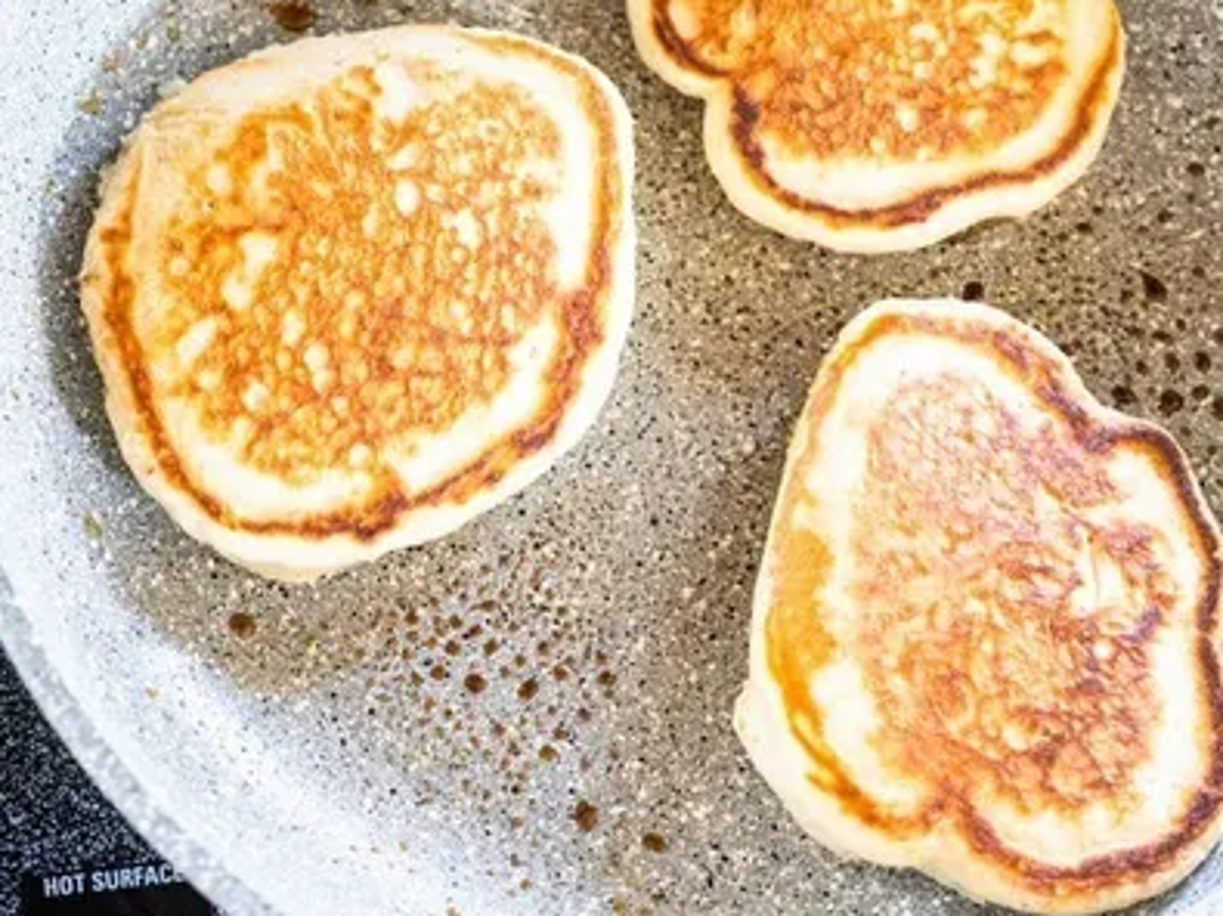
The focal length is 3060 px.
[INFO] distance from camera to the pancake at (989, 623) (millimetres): 521
